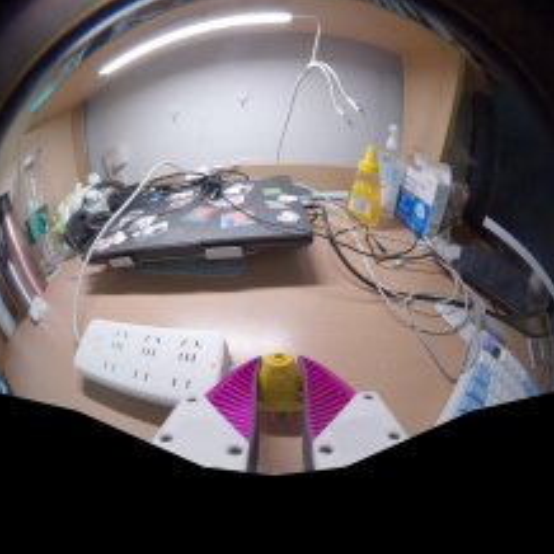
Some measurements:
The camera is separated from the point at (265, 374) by 13.0 cm.
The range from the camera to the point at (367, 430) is 6.8 cm.
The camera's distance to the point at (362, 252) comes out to 23.9 cm.
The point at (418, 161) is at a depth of 34.9 cm.
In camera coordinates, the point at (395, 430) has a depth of 6.3 cm.
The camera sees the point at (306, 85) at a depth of 44.0 cm.
